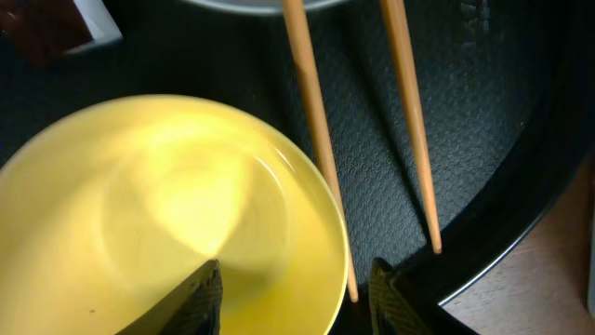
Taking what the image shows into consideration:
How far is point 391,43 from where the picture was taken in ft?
0.464

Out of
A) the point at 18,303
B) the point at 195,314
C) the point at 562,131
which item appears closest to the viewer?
the point at 195,314

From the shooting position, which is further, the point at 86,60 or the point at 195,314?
the point at 86,60

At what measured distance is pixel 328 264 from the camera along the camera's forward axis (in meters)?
0.124

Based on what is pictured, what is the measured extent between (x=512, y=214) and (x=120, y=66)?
8.20 inches

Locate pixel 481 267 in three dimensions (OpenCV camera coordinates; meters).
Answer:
(0.097, 0.053, 0.159)

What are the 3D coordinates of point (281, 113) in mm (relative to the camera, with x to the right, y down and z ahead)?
(-8, -26, 143)

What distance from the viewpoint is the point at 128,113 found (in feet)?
0.317

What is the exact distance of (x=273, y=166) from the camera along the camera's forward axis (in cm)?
13.7

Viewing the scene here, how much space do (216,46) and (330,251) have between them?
10.1 cm

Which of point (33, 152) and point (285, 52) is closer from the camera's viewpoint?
point (33, 152)

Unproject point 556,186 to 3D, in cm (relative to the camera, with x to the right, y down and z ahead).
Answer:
(13.6, 1.0, 15.7)

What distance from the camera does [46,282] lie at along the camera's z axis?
106 millimetres

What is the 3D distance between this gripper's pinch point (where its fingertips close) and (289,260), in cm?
5.3

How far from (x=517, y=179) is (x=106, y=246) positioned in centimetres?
21.0

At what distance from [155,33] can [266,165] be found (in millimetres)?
73

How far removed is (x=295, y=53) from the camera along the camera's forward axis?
0.132 m

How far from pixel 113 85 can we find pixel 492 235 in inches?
7.98

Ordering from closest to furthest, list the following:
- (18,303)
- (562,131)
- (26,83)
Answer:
(18,303)
(26,83)
(562,131)

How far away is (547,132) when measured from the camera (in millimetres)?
163

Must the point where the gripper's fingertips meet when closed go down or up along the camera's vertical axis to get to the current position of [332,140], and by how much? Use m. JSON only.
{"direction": "up", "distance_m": 0.048}

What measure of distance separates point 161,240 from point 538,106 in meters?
0.207

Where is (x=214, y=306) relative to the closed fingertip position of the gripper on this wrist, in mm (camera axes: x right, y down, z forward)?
(-23, 6, -9)

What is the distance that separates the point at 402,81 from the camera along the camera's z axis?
0.479 feet

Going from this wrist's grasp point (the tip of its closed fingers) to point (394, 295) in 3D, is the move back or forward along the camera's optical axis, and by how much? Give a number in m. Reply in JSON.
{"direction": "back", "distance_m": 0.024}

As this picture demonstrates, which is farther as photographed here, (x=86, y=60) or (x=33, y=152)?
(x=86, y=60)

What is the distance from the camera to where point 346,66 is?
5.61 inches
